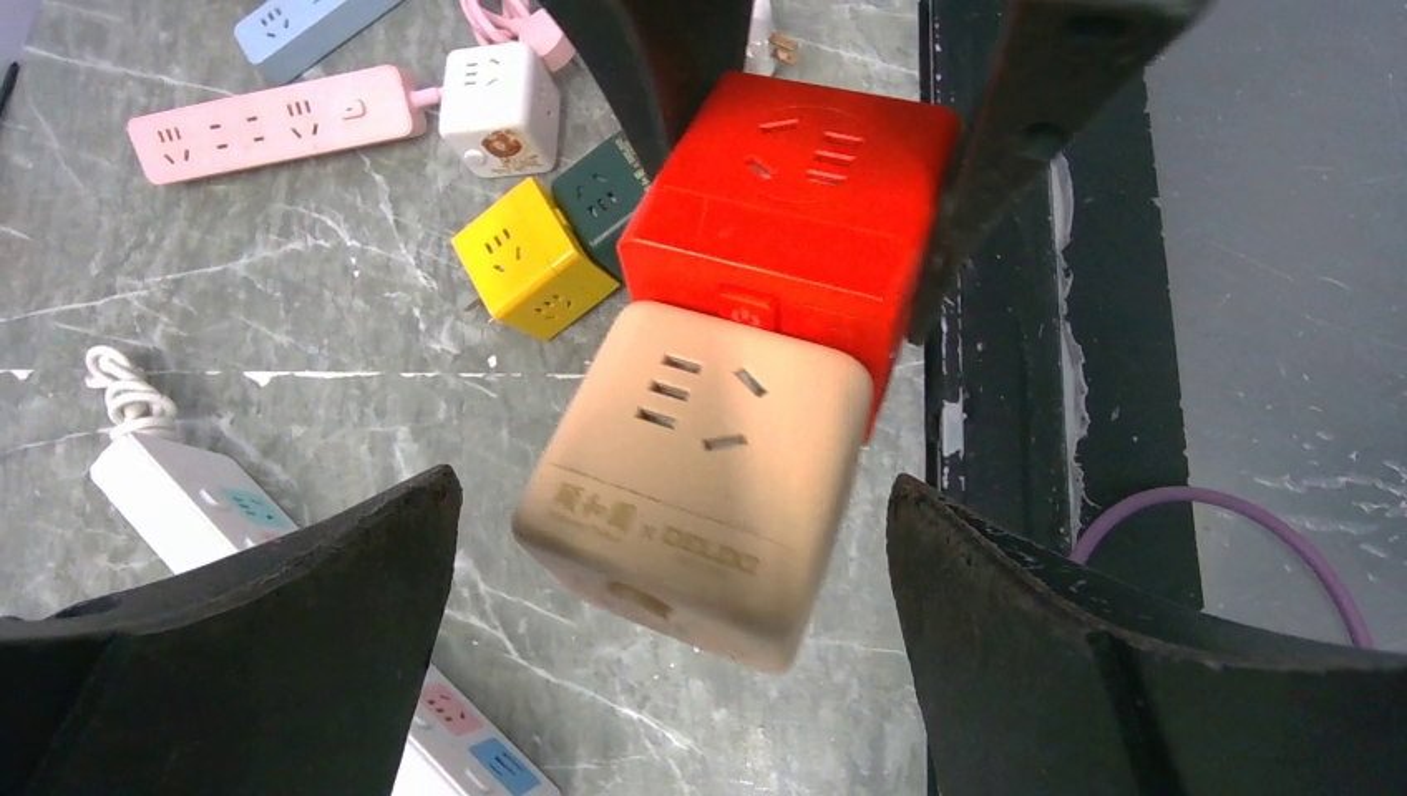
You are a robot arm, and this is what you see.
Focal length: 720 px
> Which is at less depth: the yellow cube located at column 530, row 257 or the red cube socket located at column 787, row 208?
the red cube socket
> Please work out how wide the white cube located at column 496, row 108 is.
72 millimeters
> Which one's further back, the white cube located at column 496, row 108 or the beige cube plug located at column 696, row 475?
the white cube
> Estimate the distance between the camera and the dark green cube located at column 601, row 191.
387 millimeters
